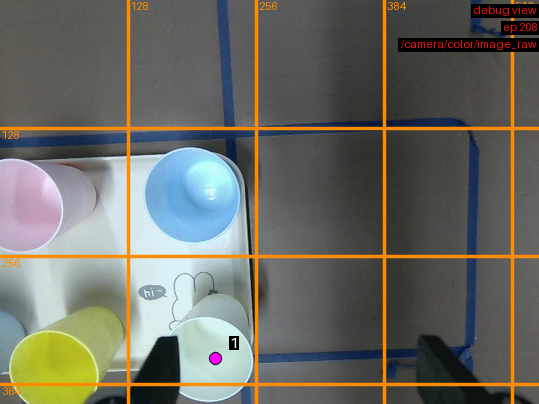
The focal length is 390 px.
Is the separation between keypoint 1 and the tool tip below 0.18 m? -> No
